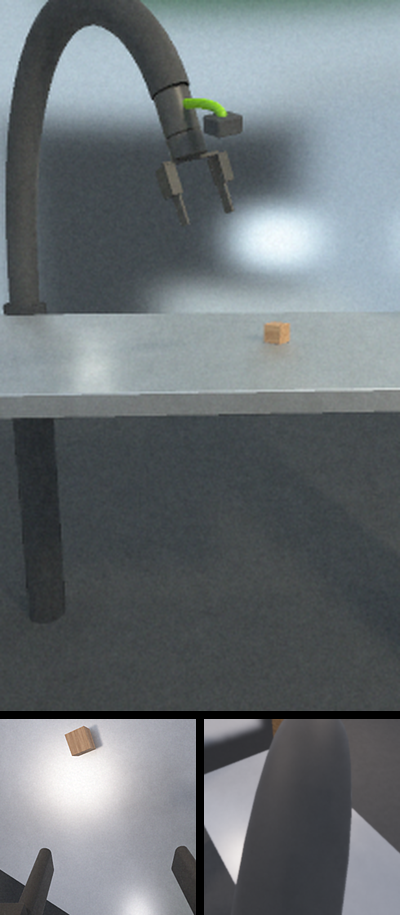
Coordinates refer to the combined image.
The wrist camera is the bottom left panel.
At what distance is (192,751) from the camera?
0.28 metres

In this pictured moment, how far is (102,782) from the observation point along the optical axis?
0.31 meters

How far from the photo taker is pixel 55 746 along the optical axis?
0.31 meters

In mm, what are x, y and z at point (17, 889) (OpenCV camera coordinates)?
(-604, 543, 1428)

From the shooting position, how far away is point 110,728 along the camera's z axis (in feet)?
0.95

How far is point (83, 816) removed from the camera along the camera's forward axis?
336 mm

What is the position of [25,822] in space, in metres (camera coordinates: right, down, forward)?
(-0.136, 0.009, 0.366)

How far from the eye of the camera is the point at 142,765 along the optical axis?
29.4 centimetres

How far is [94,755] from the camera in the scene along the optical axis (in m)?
0.30

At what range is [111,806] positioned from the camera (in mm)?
321

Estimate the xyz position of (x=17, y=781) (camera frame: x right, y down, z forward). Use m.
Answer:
(-0.142, -0.063, 0.346)

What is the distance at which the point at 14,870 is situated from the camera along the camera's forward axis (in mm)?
406
